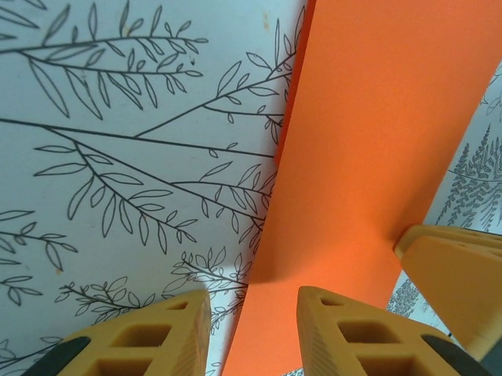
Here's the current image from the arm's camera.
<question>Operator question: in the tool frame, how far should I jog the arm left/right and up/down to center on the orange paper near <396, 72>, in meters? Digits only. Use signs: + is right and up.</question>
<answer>(0.045, 0.063)</answer>
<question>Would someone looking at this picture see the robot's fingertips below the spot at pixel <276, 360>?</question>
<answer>no</answer>
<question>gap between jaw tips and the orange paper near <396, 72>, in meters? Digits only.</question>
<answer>0.084</answer>
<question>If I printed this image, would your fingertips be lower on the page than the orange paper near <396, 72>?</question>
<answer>yes</answer>
